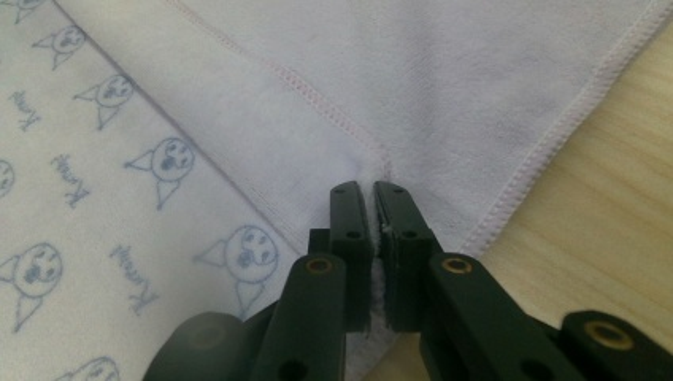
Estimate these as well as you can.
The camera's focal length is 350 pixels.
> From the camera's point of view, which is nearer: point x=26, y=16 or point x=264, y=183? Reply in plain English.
The closer one is point x=264, y=183.
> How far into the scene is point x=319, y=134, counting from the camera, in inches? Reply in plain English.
About 4.8 inches from the camera.
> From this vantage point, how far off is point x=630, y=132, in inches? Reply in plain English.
4.7 inches.
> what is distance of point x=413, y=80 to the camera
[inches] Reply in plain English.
It's roughly 5.0 inches from the lens.
